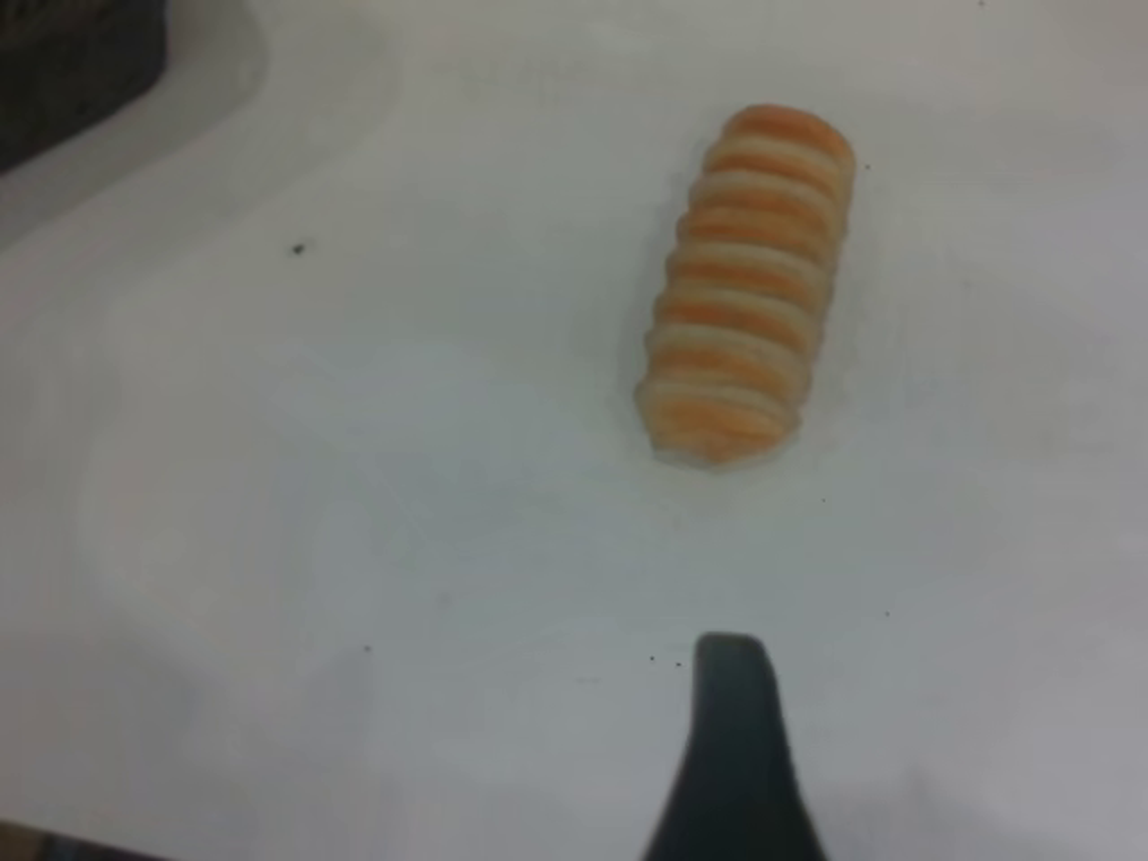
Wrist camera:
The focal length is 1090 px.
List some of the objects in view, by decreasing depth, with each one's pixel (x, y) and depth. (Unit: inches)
1. black plastic object: [67, 67]; 18.2 in
2. orange ridged bread: [732, 343]; 15.5 in

